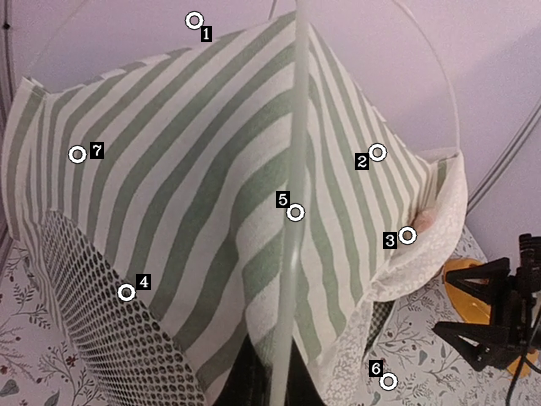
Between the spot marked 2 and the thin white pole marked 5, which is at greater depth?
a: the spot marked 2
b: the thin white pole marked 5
a

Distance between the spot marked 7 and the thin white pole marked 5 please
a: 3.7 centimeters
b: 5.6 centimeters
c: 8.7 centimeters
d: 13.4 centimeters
d

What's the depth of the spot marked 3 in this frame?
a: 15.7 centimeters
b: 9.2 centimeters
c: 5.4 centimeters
a

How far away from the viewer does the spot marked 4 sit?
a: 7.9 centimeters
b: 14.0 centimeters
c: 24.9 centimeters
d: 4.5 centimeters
b

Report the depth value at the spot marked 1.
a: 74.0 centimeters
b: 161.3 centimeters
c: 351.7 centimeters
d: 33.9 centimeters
d

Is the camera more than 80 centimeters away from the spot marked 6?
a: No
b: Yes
a

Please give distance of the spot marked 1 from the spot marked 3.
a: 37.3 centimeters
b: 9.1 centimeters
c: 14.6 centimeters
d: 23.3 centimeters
a

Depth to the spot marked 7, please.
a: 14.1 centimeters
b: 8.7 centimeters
a

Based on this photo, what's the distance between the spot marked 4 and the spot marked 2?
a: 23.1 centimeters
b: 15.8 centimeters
b

